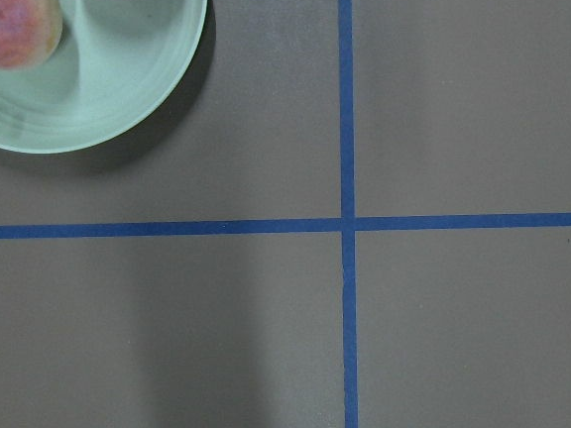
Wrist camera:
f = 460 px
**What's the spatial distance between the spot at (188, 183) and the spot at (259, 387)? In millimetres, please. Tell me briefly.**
Estimated: 166 mm.

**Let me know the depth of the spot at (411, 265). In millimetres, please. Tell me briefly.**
Depth: 345 mm.

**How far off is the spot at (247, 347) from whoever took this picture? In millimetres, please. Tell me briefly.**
Its depth is about 351 mm.

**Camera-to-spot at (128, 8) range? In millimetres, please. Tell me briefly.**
The depth is 342 mm.

